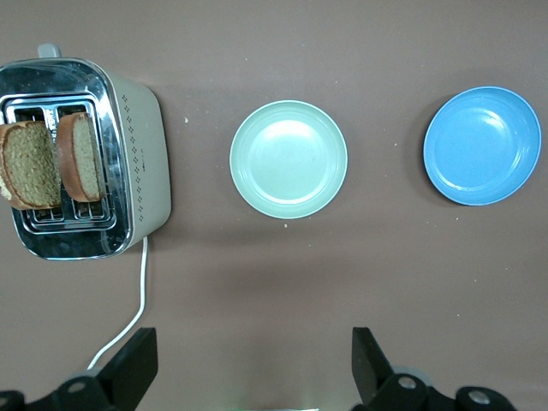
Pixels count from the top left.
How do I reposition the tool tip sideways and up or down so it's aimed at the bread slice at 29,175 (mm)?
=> 286 millimetres to the left and 82 millimetres up.
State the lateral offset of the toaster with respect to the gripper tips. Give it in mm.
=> 259 millimetres to the left.
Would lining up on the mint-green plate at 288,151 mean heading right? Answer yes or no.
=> Yes.
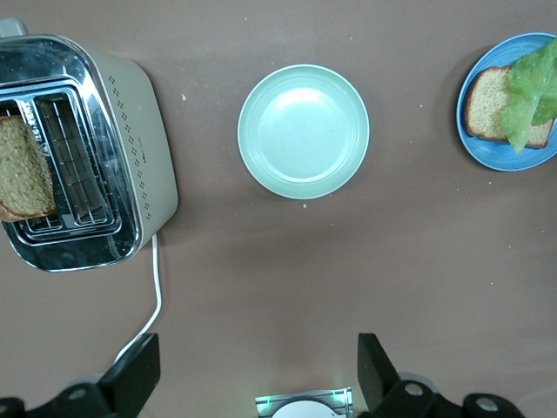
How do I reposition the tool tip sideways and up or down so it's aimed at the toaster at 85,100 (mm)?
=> 188 millimetres to the left and 160 millimetres up.
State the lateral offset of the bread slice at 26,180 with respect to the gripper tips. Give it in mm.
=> 261 millimetres to the left.
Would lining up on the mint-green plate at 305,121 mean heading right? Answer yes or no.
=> Yes.
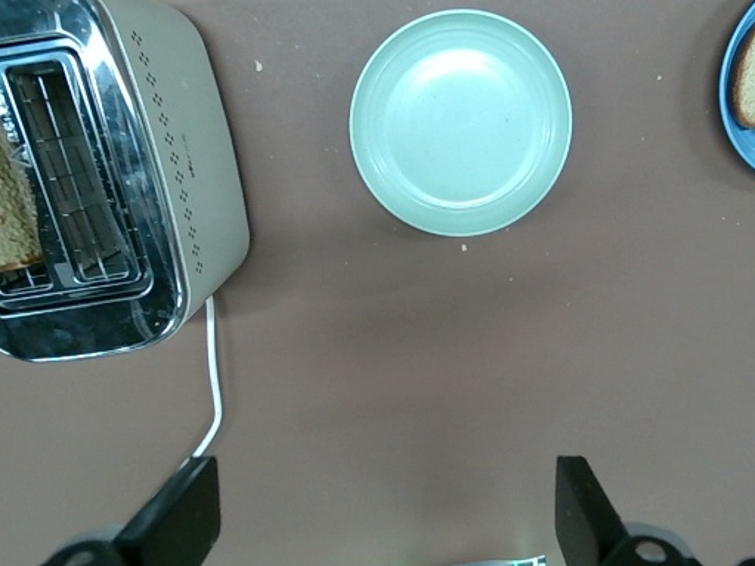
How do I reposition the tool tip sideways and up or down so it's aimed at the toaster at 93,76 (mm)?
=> 190 millimetres to the left and 152 millimetres up.
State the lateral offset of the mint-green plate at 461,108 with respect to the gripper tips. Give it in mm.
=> 42 millimetres to the right.
